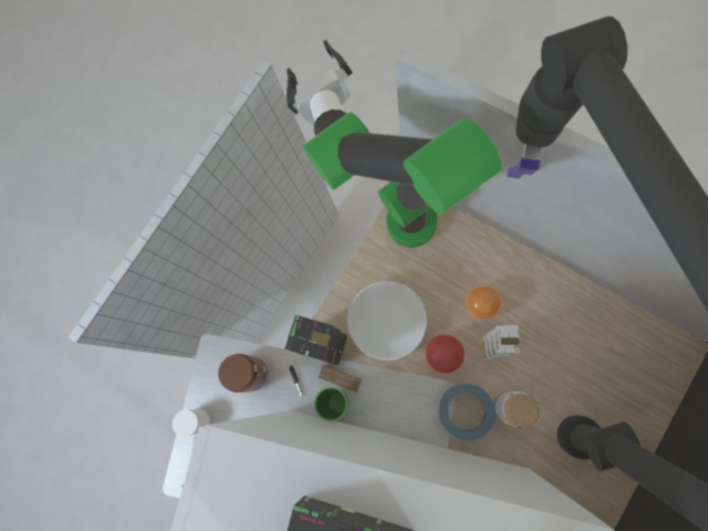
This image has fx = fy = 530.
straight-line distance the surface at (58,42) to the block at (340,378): 221.2 centimetres
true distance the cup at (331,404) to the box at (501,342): 40.5 centimetres
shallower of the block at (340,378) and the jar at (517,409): the jar
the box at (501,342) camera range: 94.4 centimetres
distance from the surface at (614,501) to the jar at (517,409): 30.1 centimetres
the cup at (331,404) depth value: 114.8 centimetres
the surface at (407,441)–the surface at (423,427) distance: 7.4 centimetres
